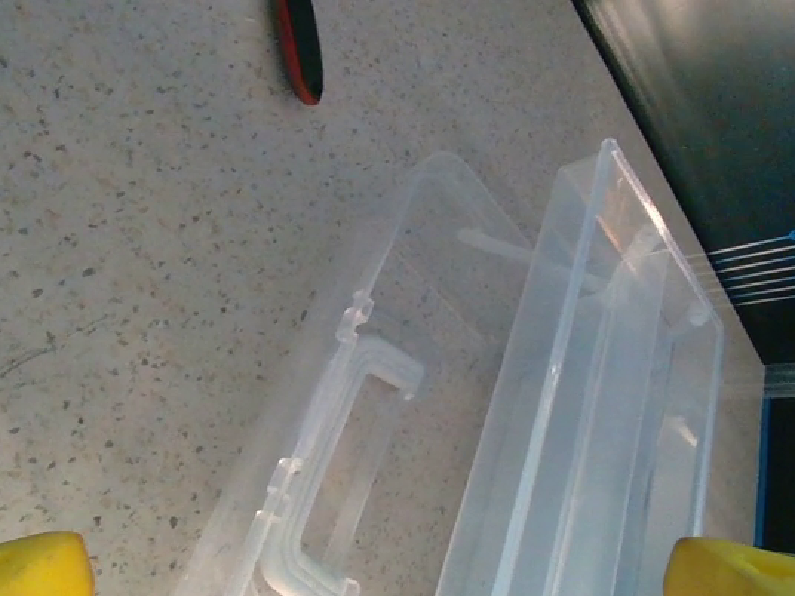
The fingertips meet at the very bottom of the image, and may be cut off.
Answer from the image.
Figure out whether the moulded carrying handle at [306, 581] lies left or right of the hand.
(A) right (B) left
Answer: B
Please report the distance between the lens and the moulded carrying handle.
(A) 740 mm (B) 1277 mm (C) 429 mm (D) 249 mm
Answer: D
Please tell me if, in the camera image, the end effector must shift up or down to be aimed at the moulded carrying handle.
(A) down (B) up
Answer: A
